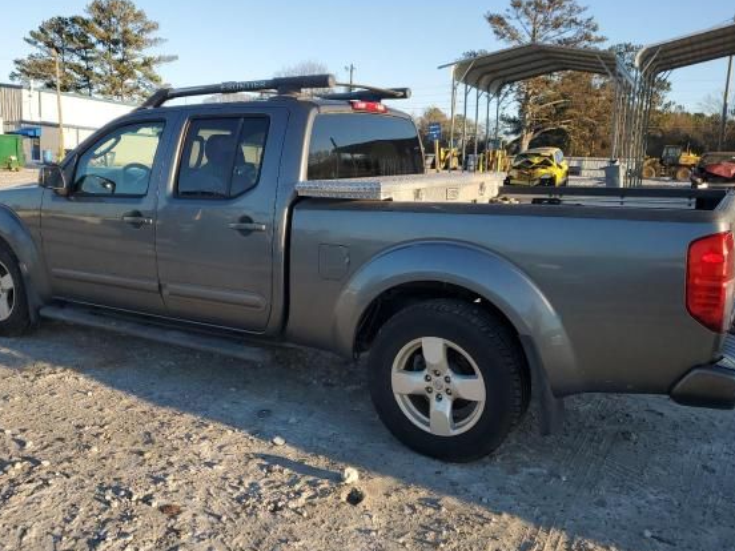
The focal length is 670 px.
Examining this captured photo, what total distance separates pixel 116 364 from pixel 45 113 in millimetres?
55413

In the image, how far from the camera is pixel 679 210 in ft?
9.54

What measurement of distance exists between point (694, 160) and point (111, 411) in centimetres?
3809

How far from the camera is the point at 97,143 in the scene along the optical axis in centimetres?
477

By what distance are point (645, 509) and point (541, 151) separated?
25.4 meters

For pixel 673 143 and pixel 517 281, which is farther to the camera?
pixel 673 143

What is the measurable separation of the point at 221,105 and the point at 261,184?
2.37 ft

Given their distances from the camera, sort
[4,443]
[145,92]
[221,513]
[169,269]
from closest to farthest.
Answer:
[221,513] < [4,443] < [169,269] < [145,92]

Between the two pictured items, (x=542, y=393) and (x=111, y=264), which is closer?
(x=542, y=393)

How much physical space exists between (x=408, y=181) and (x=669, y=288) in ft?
5.34

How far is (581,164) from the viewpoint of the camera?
137 ft

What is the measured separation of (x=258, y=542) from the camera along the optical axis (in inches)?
108

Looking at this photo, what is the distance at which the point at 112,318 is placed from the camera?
4771 millimetres

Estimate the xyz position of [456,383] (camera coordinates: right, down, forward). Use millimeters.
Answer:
(441, 542, 3354)

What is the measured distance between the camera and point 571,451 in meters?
3.63

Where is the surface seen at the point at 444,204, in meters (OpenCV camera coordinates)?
(0.39, -0.36, 3.40)

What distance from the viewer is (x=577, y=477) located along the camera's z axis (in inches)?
132

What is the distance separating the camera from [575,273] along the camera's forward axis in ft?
9.93

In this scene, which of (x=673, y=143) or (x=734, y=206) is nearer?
(x=734, y=206)

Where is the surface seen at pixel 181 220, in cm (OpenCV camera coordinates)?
(-117, -35, 419)

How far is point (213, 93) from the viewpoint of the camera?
15.1 ft

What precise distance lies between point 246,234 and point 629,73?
19.4m

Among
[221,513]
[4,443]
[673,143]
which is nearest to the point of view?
[221,513]
